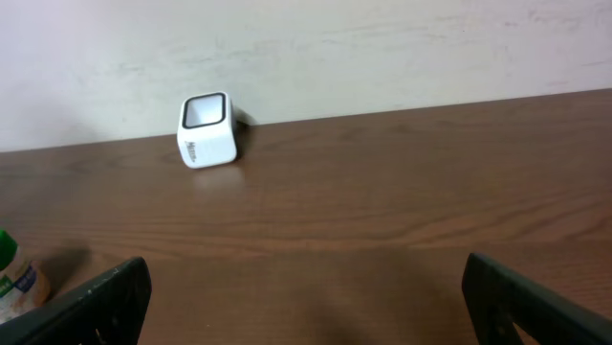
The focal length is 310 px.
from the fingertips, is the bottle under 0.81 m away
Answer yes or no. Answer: yes
